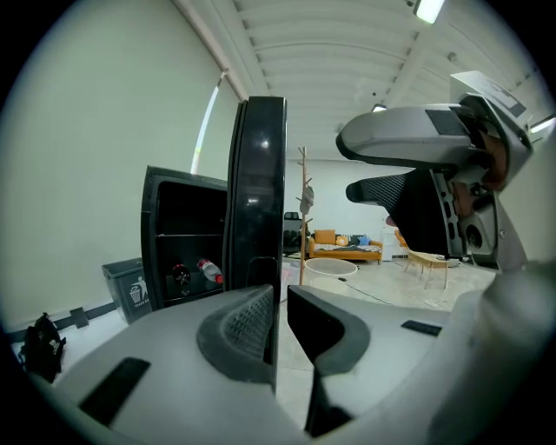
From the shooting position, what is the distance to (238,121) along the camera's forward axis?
11.0cm

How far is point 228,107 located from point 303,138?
212.7 cm

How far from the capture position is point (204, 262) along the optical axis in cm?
53.8

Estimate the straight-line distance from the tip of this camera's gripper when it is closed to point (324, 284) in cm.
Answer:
152.3

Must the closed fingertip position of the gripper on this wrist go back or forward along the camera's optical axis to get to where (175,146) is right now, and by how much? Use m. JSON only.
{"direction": "forward", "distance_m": 0.607}

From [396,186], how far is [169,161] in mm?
1122

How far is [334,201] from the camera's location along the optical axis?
343.1 cm

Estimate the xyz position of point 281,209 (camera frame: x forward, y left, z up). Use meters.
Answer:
(0.111, -0.001, 0.008)

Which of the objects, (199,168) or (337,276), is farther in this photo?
(337,276)

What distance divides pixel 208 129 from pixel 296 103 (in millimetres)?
1689

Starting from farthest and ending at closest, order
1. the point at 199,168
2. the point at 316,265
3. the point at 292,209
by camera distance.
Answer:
the point at 292,209, the point at 316,265, the point at 199,168

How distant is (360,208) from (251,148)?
3.883m

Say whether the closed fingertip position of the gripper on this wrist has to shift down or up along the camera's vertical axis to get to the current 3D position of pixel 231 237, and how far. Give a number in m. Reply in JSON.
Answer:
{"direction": "up", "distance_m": 0.038}

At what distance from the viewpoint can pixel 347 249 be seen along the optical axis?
9.214ft

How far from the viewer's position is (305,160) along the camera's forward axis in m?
1.284

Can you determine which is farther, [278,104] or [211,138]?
[211,138]

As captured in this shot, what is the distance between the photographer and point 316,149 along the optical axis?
3.286 metres

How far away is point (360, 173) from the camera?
328.6cm

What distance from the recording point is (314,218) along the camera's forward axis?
354.3 centimetres

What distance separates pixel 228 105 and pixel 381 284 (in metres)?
3.307

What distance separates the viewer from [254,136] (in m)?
0.109

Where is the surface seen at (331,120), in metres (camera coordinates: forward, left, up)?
(2.103, -0.982, 1.938)

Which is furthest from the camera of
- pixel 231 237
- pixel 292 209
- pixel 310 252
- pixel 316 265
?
pixel 292 209

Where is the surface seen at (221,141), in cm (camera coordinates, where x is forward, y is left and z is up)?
(120.9, 63.7, 84.0)

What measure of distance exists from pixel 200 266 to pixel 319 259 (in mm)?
1611

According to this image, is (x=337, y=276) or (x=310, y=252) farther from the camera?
(x=310, y=252)

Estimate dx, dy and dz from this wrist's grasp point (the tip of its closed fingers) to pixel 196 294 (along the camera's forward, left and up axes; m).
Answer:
(0.259, 0.296, -0.202)
